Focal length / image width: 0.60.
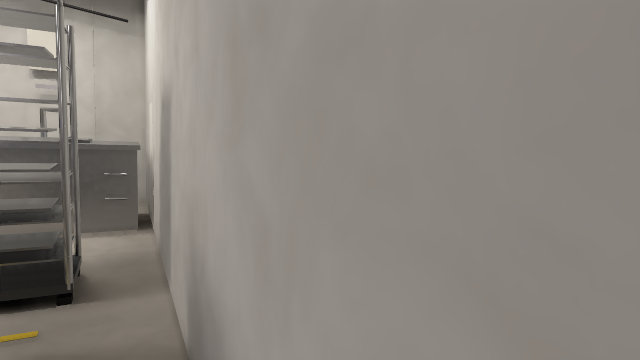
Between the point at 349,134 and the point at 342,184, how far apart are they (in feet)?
0.235

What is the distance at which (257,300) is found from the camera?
913mm

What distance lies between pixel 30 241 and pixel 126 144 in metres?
1.739

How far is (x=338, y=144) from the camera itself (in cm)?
55.8

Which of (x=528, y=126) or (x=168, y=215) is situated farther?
(x=168, y=215)

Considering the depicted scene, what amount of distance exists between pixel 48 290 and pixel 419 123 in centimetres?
272.2

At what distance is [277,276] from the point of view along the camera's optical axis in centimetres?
79.0

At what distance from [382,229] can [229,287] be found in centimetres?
81.6

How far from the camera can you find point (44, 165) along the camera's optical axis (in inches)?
99.82

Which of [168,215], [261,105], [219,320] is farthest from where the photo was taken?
[168,215]

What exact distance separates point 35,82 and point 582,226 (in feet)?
19.562

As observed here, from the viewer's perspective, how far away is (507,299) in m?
0.314

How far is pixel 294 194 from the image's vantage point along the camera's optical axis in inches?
27.76

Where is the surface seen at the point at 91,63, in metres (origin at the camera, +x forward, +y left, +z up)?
(5.021, 2.949, 1.504)

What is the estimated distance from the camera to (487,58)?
32.8cm

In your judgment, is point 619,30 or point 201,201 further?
point 201,201

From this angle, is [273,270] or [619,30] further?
[273,270]

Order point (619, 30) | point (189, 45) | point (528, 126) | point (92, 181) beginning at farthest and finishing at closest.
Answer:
1. point (92, 181)
2. point (189, 45)
3. point (528, 126)
4. point (619, 30)

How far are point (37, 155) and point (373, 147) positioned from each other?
4203mm

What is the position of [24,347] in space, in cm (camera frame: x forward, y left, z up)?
(196.0, 148.9, -84.4)

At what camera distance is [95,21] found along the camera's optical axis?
4977mm

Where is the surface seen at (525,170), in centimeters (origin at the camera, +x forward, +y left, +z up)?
(29.9, -15.8, 0.7)

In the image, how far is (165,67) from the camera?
2.778 m
